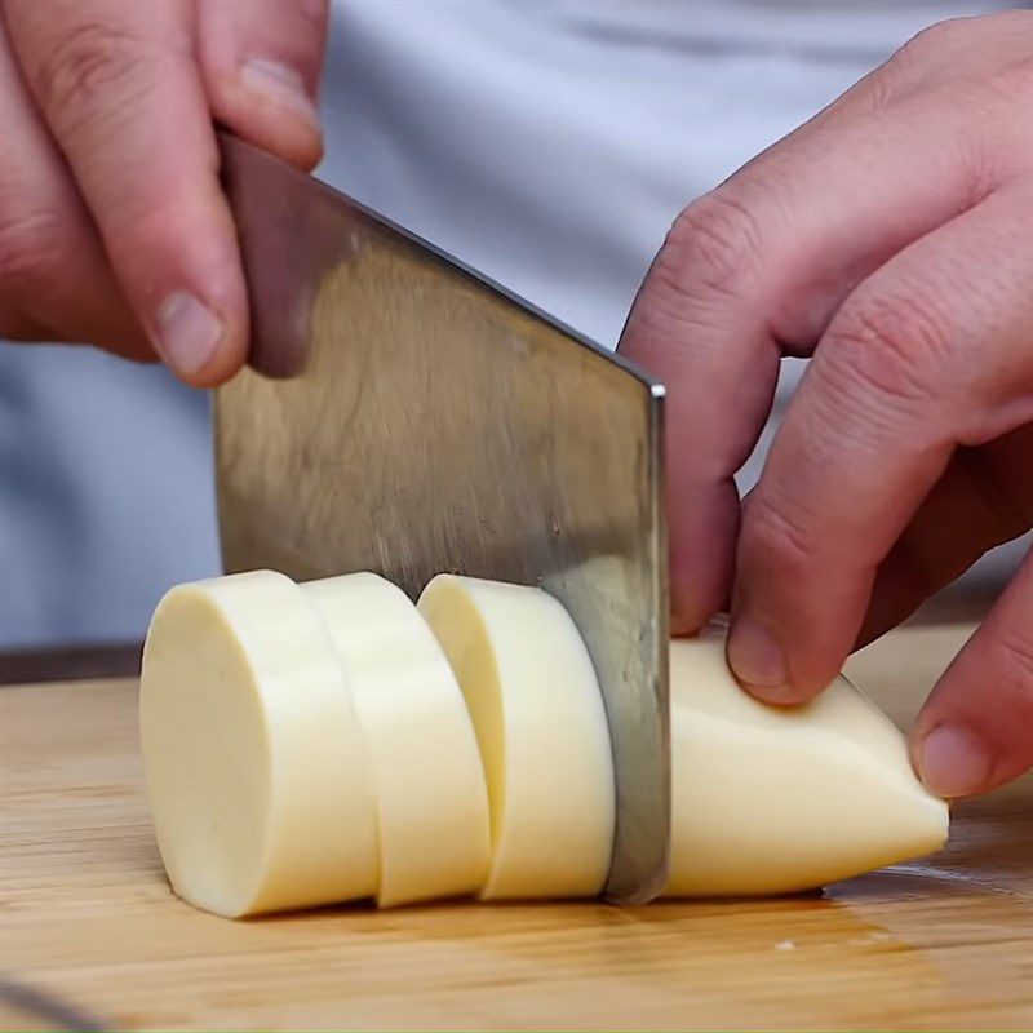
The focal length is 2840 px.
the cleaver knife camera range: 49 cm
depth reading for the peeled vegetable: 45 cm
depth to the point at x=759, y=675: 47 cm
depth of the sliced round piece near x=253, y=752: 45 cm
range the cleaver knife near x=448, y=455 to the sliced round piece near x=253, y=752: 7 cm
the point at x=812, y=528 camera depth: 46 cm
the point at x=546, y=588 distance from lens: 47 cm
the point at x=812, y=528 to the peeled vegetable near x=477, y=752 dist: 6 cm
